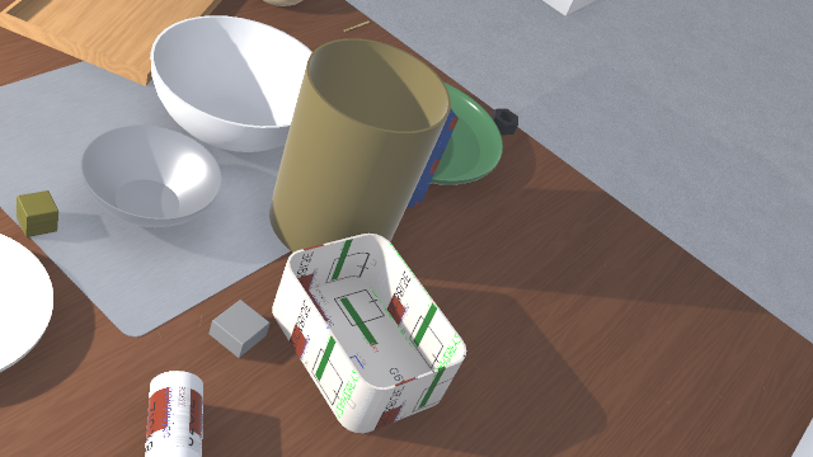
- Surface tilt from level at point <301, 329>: 90 degrees
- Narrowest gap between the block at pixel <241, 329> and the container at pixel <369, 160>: 0.101 meters
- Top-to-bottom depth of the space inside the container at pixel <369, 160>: 0.181 meters
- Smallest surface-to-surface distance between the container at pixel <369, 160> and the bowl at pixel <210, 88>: 0.011 meters
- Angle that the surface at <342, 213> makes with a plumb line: 1 degree
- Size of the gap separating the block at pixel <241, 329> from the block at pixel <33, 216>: 0.175 meters
